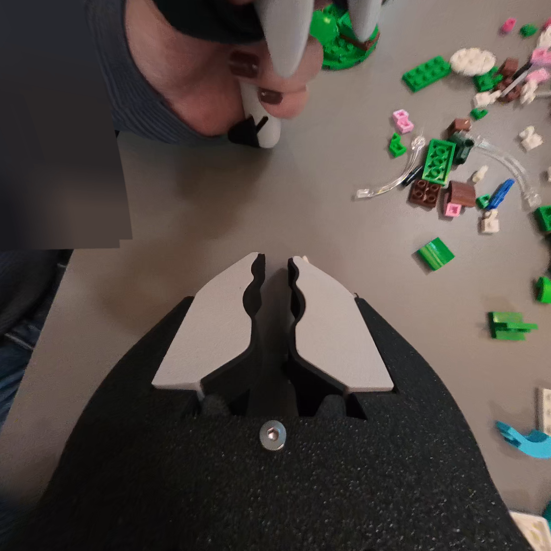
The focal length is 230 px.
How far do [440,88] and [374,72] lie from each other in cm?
5.0

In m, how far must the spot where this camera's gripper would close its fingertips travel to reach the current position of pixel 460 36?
0.23

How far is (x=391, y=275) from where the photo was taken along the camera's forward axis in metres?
0.15

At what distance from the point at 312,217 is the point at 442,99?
13.4 cm

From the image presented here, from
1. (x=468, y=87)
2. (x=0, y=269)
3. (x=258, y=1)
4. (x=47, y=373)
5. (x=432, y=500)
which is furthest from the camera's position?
(x=0, y=269)

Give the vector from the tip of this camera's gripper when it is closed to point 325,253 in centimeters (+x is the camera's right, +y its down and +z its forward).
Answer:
(3.3, -0.5, 1.0)

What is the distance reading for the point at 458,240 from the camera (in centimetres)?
15.1

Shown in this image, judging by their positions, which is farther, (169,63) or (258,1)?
(169,63)

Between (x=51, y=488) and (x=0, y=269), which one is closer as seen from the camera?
(x=51, y=488)

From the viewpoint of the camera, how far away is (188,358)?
0.07m

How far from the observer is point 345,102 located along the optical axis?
0.571 ft

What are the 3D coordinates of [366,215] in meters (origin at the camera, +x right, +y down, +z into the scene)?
(0.062, -0.041, 0.157)

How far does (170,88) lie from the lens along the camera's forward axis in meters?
0.11

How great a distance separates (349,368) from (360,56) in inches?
8.85

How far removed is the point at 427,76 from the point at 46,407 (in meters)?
0.34

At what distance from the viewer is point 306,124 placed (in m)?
0.17

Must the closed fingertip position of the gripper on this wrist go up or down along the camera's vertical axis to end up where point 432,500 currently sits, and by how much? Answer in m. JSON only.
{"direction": "down", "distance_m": 0.050}

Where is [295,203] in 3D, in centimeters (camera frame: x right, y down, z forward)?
(1.4, -5.0, 16.1)

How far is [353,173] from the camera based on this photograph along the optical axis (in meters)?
0.16

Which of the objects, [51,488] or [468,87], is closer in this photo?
[51,488]

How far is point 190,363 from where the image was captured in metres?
0.07

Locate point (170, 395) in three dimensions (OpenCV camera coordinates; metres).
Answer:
(-0.027, 0.031, 0.060)

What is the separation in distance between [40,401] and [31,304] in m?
0.14

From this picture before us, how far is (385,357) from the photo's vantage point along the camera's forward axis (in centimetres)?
7.0

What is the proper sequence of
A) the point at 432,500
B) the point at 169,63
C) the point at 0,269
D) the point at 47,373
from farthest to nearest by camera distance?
the point at 0,269
the point at 47,373
the point at 169,63
the point at 432,500

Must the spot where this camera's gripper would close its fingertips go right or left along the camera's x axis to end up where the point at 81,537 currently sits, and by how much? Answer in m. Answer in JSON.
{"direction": "left", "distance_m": 0.032}

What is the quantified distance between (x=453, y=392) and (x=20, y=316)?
363 mm
